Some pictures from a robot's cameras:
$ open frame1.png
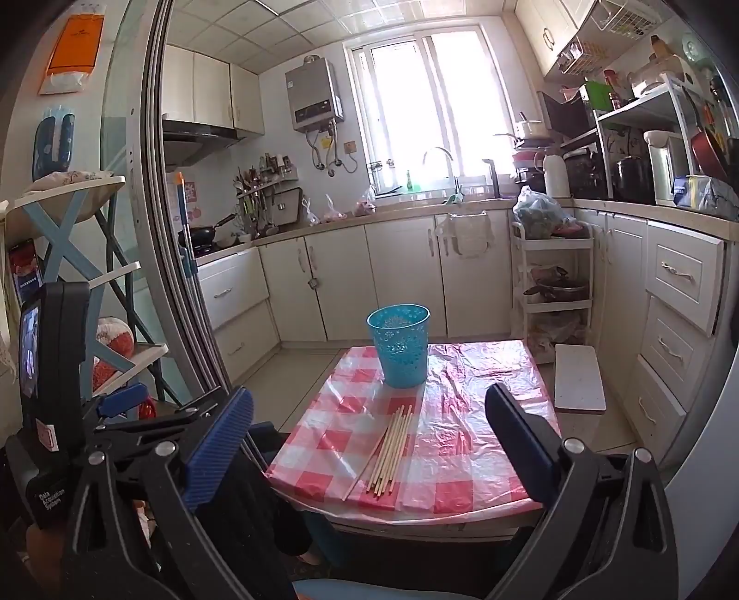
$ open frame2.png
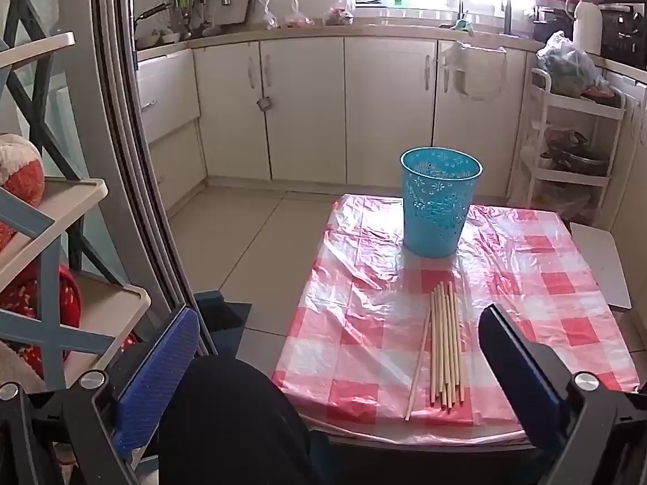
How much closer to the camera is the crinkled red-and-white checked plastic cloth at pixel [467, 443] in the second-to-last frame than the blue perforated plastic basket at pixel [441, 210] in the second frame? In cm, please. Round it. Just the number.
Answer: 10
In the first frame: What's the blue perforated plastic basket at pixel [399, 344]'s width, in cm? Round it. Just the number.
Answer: 11
